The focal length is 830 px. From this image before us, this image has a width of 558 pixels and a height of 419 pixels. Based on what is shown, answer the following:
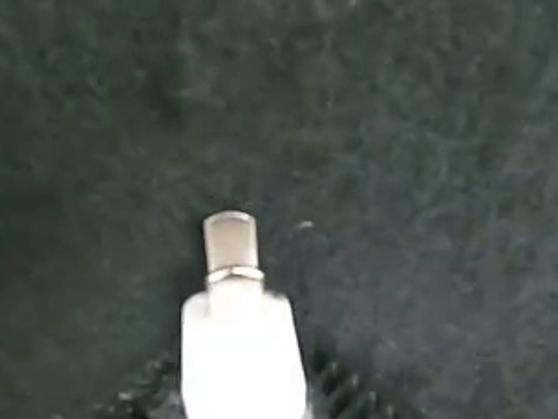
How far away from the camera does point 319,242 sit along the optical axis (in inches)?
4.31

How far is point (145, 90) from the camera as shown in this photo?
102mm

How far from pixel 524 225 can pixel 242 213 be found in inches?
1.44

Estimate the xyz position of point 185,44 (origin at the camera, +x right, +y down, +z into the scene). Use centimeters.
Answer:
(-1.1, -1.9, 9.9)

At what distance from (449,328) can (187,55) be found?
5.1cm

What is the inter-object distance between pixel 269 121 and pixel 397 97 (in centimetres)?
1.6

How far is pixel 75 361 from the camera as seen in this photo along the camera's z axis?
11.9 centimetres

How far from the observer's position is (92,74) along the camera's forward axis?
0.101 meters

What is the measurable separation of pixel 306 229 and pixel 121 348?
0.107 ft

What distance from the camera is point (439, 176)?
0.105 m

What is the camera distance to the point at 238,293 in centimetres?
10.4

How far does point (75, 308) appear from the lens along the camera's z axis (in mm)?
115

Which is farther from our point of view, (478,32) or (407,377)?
(407,377)

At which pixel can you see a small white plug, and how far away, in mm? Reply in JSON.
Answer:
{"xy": [238, 315], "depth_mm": 104}

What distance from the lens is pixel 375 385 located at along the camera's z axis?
0.370ft

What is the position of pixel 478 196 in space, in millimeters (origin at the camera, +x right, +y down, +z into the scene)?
(25, -2, 106)
